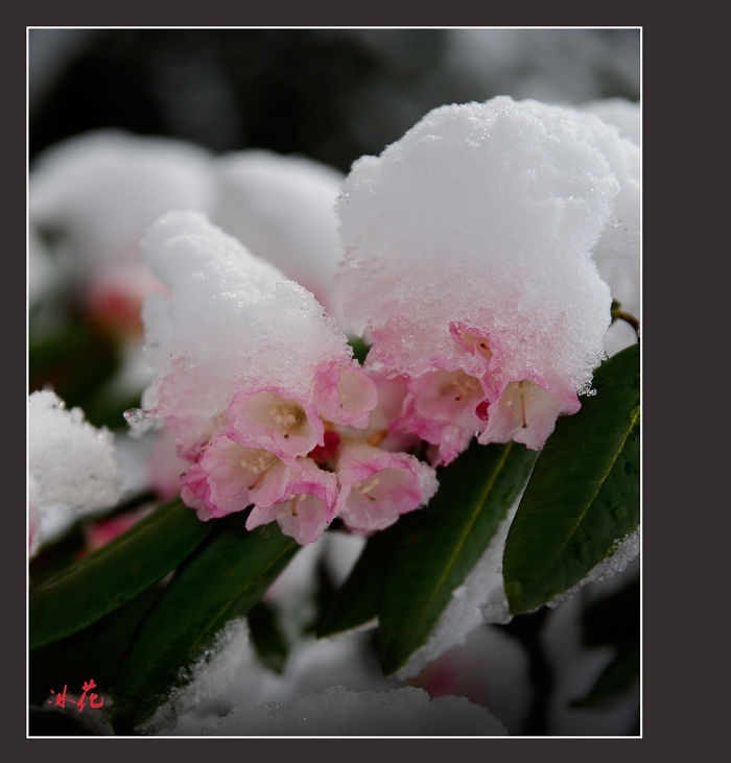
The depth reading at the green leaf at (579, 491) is 20.0 inches.
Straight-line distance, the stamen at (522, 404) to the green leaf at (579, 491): 1.8 inches.
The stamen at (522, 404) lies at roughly 19.6 inches from the camera.
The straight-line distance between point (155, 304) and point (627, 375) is 8.3 inches.
